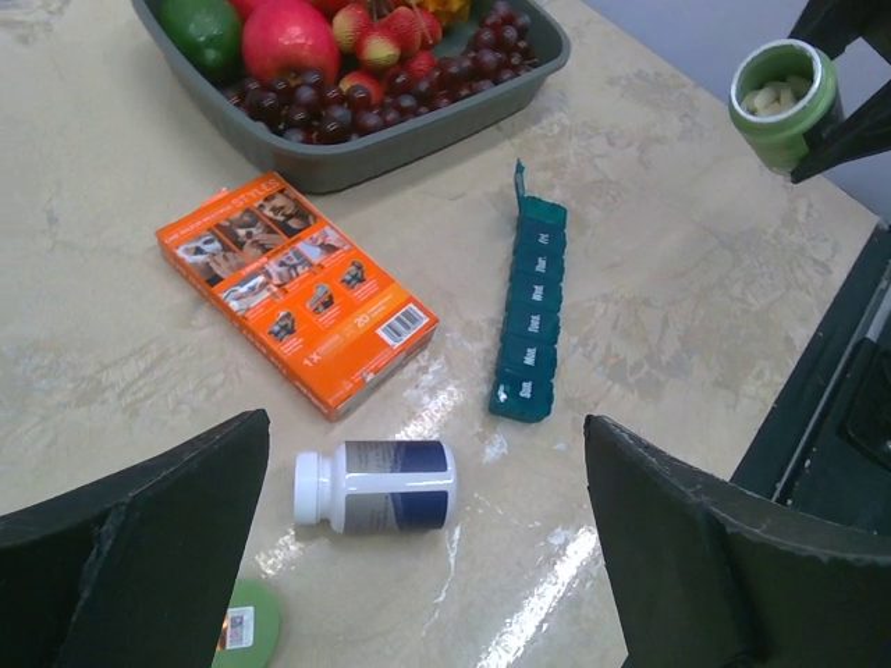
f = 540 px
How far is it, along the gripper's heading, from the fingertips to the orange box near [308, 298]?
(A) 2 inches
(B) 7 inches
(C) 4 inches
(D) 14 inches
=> (B) 7 inches
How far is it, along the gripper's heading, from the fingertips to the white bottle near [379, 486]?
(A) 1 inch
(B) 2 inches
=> (B) 2 inches
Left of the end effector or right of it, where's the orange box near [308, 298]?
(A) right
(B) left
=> (B) left
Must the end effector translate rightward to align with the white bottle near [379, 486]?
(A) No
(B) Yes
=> (A) No
